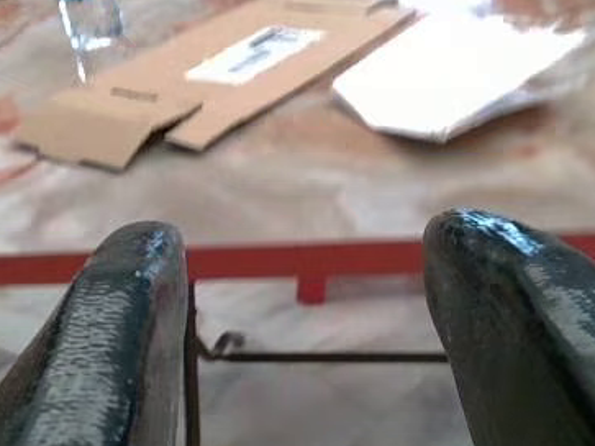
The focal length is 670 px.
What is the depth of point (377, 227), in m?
0.260
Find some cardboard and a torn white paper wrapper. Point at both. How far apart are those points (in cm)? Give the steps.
Cardboard: pixel (202, 84), depth ≈ 40.9 cm
Torn white paper wrapper: pixel (454, 72), depth ≈ 33.3 cm
Gap across the image ≈ 13.1 cm
Depth gap = 40.9 - 33.3 = 7.6 cm
Distance = √(gap across the image² + depth gap²) = √(13.1² + 7.6²) = 15.1 cm
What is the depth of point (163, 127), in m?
0.359
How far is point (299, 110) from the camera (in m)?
0.374
